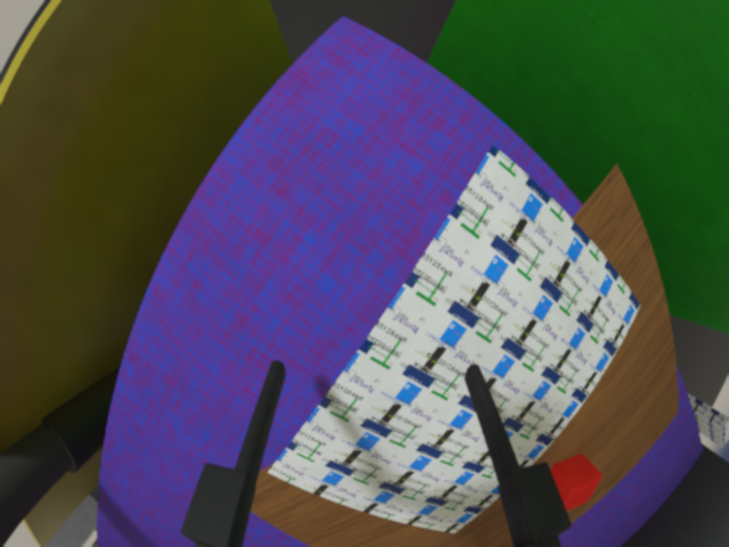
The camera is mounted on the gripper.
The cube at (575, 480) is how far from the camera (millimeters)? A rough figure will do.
Somewhere near 177 millimetres.
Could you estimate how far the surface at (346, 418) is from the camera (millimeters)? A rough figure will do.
Roughly 188 millimetres from the viewpoint.
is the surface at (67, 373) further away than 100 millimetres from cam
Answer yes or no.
yes
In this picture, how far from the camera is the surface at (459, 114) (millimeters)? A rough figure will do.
I'd estimate 163 millimetres.
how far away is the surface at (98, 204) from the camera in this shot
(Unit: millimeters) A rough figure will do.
Roughly 172 millimetres from the viewpoint.
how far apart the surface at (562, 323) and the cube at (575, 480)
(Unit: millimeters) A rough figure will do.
Around 165 millimetres.
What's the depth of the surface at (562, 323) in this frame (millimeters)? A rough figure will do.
It's roughly 185 millimetres from the lens.
